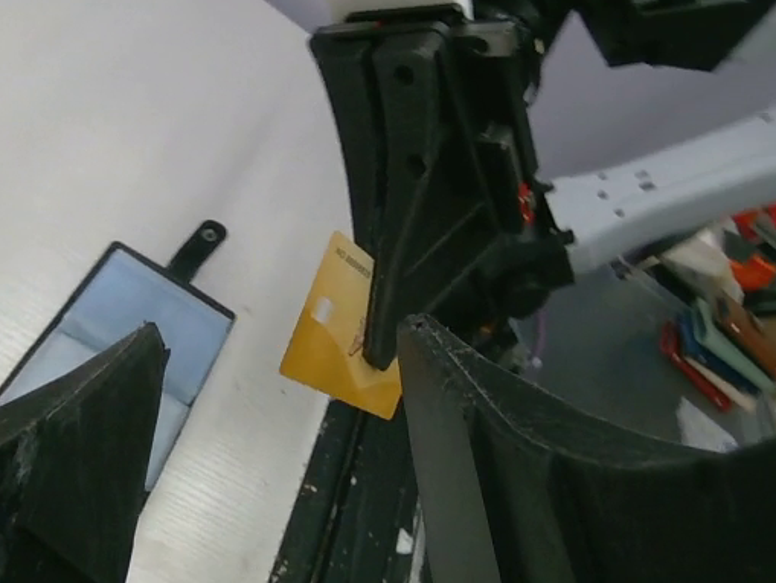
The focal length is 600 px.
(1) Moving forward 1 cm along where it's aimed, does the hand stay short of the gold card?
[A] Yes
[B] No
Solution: [A] Yes
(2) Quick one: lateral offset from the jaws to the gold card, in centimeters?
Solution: 1.2 cm right
